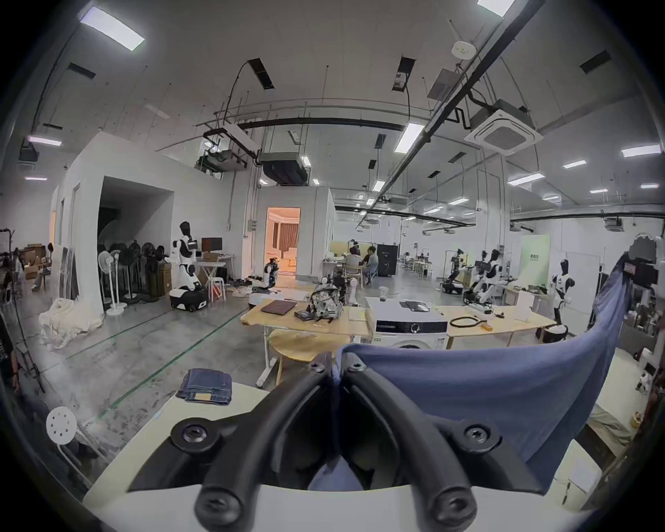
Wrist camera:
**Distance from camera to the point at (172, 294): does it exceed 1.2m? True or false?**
True

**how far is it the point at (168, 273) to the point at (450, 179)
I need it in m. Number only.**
9.39

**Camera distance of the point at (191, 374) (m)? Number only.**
0.77

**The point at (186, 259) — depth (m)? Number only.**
2.87

